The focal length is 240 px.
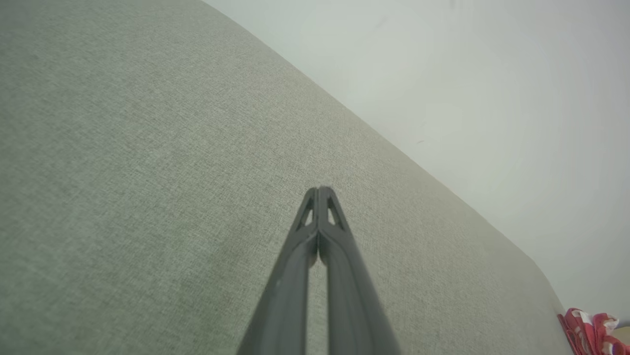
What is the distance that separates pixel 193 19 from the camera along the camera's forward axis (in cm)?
31.1

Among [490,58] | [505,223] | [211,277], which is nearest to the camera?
[211,277]

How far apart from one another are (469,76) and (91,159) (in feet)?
2.234

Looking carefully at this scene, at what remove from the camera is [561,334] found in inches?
15.54

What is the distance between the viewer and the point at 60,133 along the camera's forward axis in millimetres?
137

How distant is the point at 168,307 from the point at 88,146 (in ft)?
0.366

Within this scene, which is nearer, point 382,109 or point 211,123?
point 211,123

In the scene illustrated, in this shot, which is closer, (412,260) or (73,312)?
(73,312)

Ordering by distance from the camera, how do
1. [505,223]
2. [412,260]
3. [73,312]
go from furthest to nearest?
[505,223] > [412,260] > [73,312]

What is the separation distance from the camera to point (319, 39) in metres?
0.558

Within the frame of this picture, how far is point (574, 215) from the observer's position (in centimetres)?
66.6

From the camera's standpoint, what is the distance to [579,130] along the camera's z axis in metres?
0.545

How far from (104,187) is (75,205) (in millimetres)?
17

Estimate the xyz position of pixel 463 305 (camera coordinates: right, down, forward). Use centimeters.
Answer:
(17.0, 13.4, 26.7)

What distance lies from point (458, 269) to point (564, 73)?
54.7 centimetres

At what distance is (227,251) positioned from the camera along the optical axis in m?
0.157

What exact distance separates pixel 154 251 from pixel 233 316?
0.195ft

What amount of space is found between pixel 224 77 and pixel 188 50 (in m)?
0.050

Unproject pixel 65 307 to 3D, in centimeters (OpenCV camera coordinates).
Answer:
(-11.7, 5.6, 10.3)

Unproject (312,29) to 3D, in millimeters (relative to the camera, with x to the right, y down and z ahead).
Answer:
(-7, -371, 548)

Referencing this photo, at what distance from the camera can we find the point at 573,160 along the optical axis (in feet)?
1.919

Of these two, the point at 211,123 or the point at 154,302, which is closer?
the point at 154,302

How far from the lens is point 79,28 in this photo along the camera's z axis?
19.2cm
